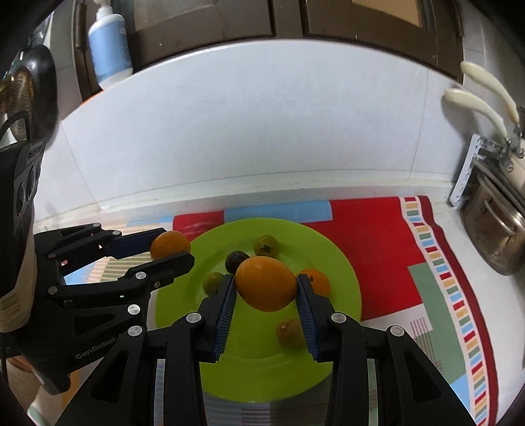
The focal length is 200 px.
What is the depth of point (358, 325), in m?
0.070
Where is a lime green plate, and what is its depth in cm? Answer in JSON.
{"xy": [254, 370], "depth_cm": 14.7}
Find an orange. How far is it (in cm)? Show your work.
Location: (265, 283)
Opposite edges: (243, 261), (287, 305)
Apparent size = sqrt((287 - 243)^2 + (305 - 261)^2) = 62 px
True size: about 3.6 cm
Depth = focal length * true size / apparent size = 200 * 3.6 / 62 = 11.6 cm
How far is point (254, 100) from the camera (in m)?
0.211
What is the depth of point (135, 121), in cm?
21.1
